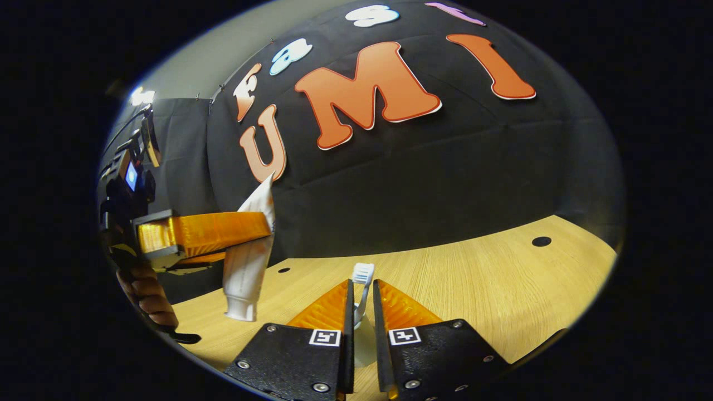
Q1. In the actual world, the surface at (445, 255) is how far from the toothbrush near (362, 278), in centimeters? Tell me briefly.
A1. The Euclidean distance from the surface at (445, 255) to the toothbrush near (362, 278) measures 34.0 cm.

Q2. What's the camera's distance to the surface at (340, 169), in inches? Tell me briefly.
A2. The camera is separated from the surface at (340, 169) by 19.2 in.

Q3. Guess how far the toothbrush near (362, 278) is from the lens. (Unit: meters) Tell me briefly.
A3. In this image, the depth of the toothbrush near (362, 278) is roughly 0.140 m.

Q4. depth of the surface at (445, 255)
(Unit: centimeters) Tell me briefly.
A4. The surface at (445, 255) lies at roughly 39.3 cm from the camera.

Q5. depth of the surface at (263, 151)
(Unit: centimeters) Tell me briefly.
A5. The surface at (263, 151) is at a depth of 58.4 cm.

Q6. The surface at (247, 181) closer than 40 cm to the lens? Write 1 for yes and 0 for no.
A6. 0

